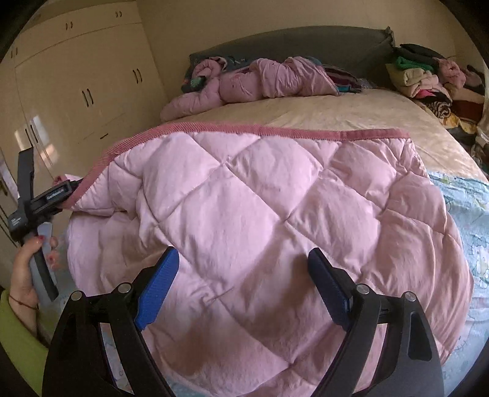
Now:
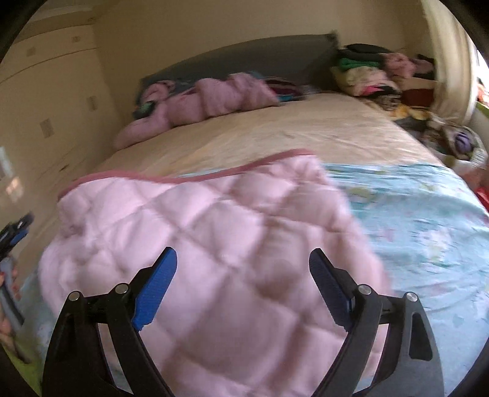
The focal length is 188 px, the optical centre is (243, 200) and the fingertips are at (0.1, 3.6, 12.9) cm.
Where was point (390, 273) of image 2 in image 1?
[448, 281]
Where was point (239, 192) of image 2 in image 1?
[346, 169]
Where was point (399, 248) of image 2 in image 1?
[461, 258]
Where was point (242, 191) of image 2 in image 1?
[350, 168]
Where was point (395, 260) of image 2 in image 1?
[456, 270]
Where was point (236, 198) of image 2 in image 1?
[341, 176]
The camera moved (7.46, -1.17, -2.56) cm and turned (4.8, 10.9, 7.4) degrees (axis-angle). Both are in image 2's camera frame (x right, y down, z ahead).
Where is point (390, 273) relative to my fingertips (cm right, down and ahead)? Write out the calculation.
Match in image 1: (448, 281)
Lens distortion: too large to triangulate
Estimated depth: about 17.6 cm
Right of the camera: about 19.4 cm
Down from the camera: about 9.6 cm
Offset = (right, down, depth) - fingertips = (19.4, 9.6, 17.6) - (0.1, 3.6, 12.9) = (19.3, 6.0, 4.7) cm
If I closed now, would that point be between the fingertips? no
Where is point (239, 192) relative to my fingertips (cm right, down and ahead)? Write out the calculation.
Match in image 1: (346, 169)
Lens distortion: too large to triangulate
Estimated depth: about 21.6 cm
Right of the camera = (x - centre x) * depth / focal length = (239 - 243) * 21.6 / 188 = -0.5 cm
Down from the camera = (y - centre y) * depth / focal length = (192 - 200) * 21.6 / 188 = -0.9 cm
Offset = (right, down, depth) - fingertips = (-0.5, -0.9, 21.6) - (0.1, 3.6, 12.9) = (-0.6, -4.5, 8.7) cm
If I closed now, would that point be between the fingertips? no
